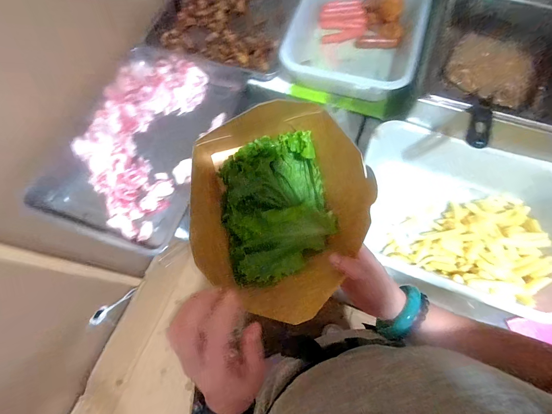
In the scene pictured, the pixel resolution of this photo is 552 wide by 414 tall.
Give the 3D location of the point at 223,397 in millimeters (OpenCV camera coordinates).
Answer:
(-52, 190, 283)

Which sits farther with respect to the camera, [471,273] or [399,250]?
[399,250]

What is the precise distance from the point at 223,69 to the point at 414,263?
0.643 m

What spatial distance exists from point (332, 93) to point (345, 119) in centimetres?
7.4

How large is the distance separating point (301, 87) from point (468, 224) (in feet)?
1.611

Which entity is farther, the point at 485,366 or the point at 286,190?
the point at 286,190

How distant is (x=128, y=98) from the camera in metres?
0.686

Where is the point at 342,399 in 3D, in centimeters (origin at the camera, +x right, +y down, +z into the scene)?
(5.6, 16.2, 24.0)

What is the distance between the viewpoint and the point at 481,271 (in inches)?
20.00

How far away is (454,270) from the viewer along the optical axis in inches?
20.86

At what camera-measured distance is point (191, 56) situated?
29.38 inches

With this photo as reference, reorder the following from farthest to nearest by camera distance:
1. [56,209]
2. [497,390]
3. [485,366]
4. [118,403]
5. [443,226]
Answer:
[118,403] > [56,209] > [443,226] > [485,366] > [497,390]

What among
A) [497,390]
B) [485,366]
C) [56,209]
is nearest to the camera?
[497,390]

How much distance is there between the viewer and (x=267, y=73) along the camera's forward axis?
2.382 ft

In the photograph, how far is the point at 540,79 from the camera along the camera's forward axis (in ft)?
2.268

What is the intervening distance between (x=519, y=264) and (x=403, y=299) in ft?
1.133

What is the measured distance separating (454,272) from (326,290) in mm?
370

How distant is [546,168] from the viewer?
51.6cm

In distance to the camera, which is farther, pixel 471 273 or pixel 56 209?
pixel 56 209

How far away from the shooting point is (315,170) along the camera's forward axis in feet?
1.161

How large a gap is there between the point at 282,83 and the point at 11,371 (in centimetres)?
127.4

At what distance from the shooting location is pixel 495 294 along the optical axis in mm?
472

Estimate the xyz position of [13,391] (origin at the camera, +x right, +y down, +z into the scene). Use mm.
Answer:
(-880, 617, 952)
